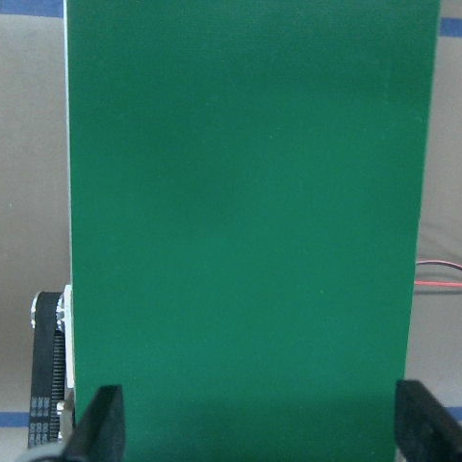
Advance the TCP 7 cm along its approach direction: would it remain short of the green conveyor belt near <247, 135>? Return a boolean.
False
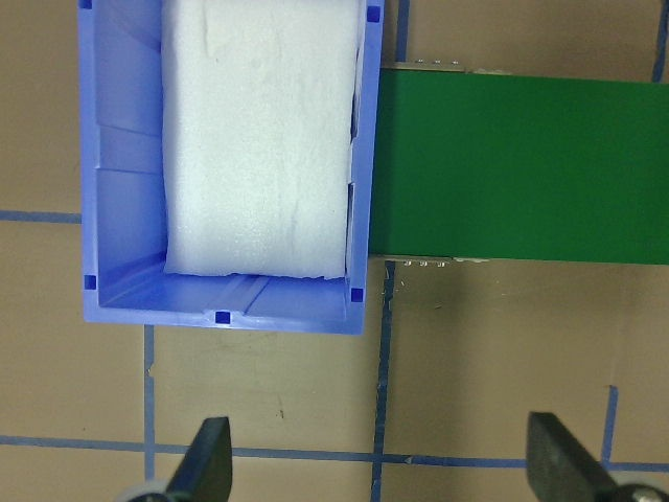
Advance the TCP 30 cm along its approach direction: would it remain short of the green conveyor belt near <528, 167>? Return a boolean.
False
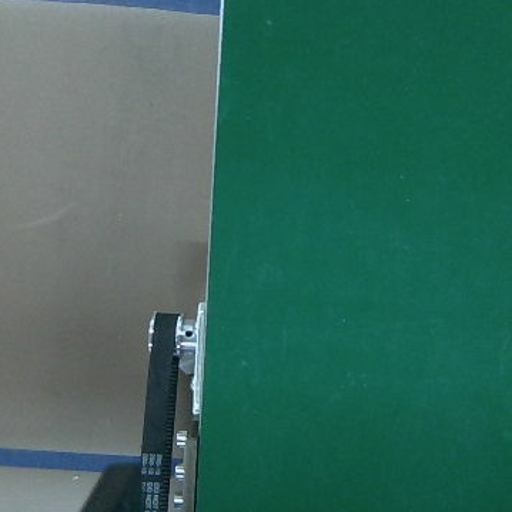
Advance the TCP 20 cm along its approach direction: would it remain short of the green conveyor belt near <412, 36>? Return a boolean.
False
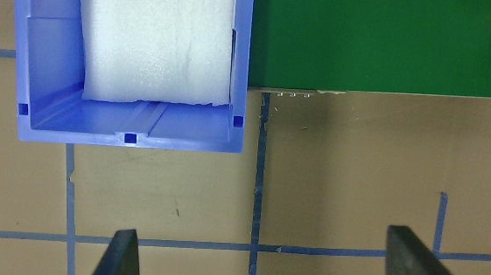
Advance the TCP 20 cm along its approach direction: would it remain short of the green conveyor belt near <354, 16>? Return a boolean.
True
